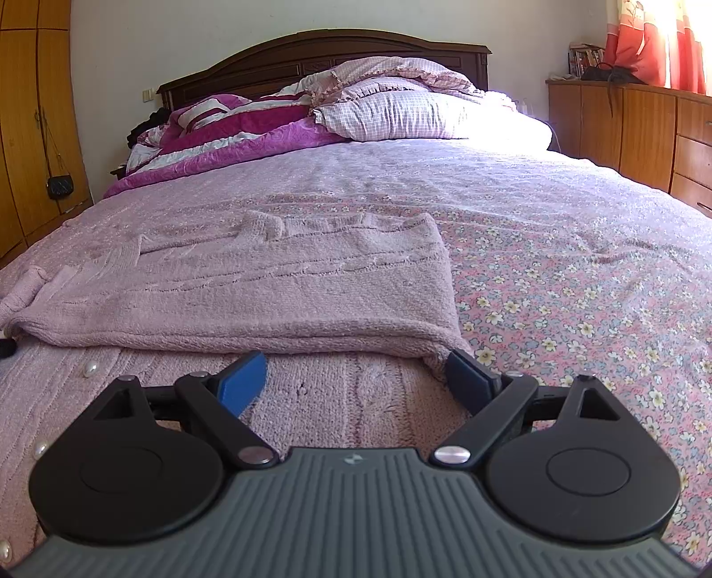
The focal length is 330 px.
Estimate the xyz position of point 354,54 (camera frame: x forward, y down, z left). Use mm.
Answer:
(1715, -1364, 0)

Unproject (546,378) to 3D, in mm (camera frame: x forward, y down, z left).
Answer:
(140, 50, -95)

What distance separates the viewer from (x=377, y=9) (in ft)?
5.221

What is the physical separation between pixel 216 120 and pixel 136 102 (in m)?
0.992

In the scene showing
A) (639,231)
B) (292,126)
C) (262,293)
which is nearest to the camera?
(262,293)

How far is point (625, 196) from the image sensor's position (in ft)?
1.417

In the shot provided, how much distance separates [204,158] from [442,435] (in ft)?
4.115

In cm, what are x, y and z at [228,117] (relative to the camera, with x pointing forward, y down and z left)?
(148.6, -82.3, 65.3)

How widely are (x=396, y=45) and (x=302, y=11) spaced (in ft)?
2.110

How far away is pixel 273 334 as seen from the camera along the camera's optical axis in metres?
0.177

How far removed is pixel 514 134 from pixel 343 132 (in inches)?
26.38

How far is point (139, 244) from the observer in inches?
13.65

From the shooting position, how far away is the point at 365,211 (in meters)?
0.388

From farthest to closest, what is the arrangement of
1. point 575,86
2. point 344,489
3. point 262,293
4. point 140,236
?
point 575,86 > point 140,236 > point 262,293 > point 344,489

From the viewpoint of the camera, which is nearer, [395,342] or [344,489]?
[344,489]

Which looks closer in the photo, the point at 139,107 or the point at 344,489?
the point at 344,489

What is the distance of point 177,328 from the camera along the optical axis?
0.182 metres

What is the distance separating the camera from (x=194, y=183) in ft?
2.753

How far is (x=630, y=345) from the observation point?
0.146m

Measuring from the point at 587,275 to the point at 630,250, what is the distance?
91 millimetres

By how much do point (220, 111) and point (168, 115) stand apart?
0.544 m

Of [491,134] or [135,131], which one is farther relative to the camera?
[135,131]

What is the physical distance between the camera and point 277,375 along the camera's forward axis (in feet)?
0.524
